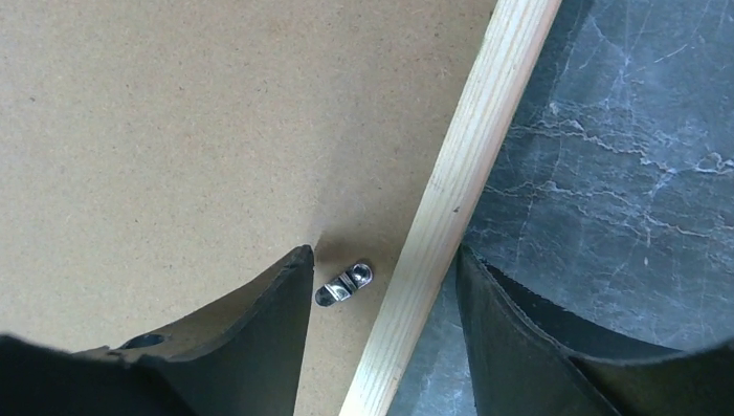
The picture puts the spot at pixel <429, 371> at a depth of 166 mm.
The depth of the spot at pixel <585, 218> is 136 mm.
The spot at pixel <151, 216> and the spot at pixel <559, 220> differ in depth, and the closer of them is the spot at pixel <559, 220>.
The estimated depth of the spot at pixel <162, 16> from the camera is 159 mm.
